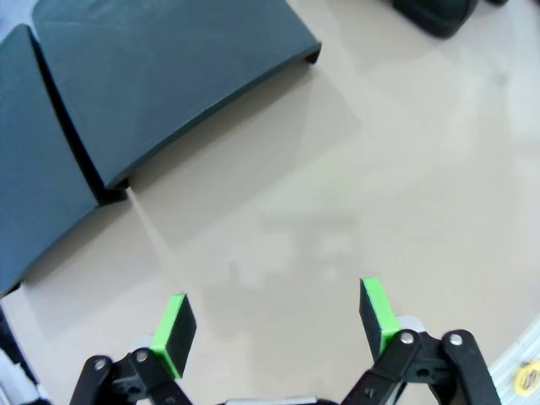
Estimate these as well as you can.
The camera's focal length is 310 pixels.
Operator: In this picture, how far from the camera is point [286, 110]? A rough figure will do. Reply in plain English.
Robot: The z-distance from the camera to point [286, 110] is 28 cm.
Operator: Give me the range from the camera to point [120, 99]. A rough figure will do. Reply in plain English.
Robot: Point [120, 99] lies at roughly 22 cm from the camera.
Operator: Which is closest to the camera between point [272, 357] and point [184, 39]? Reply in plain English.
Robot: Checking point [272, 357] against point [184, 39], the one with less depth is point [184, 39].
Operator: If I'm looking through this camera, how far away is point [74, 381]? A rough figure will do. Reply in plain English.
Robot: From the lens, point [74, 381] is about 28 cm away.
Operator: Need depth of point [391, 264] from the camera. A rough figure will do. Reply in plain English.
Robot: The camera depth at point [391, 264] is 26 cm.
